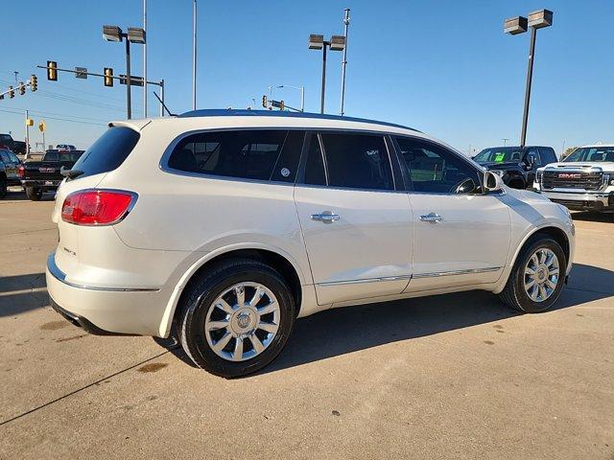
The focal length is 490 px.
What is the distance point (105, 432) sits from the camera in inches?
105

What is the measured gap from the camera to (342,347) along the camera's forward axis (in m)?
3.89

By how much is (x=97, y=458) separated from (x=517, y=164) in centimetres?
1400

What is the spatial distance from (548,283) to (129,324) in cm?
393

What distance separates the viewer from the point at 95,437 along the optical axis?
261 centimetres

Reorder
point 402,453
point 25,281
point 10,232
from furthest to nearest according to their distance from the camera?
point 10,232, point 25,281, point 402,453

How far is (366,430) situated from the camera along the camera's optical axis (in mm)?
2740

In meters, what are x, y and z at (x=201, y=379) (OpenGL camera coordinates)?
(-0.70, -1.00, -3.31)

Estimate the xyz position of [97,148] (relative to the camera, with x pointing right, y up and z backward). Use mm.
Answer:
(-1453, 569, -3422)

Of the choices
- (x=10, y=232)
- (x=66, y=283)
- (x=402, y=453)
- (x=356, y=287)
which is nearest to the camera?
(x=402, y=453)

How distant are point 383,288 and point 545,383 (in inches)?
50.5

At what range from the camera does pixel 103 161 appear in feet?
10.4

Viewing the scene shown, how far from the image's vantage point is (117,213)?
290 cm

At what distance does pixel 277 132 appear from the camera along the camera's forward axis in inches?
138

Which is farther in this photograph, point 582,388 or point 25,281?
point 25,281

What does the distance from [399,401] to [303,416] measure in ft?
2.06

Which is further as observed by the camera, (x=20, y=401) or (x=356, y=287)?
(x=356, y=287)

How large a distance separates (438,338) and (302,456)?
199cm

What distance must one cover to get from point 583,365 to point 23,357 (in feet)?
13.4

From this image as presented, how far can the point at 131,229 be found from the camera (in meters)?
2.91

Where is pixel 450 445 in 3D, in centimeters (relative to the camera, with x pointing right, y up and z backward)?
(76, -114, -262)

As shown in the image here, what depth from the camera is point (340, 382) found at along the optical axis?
3291mm
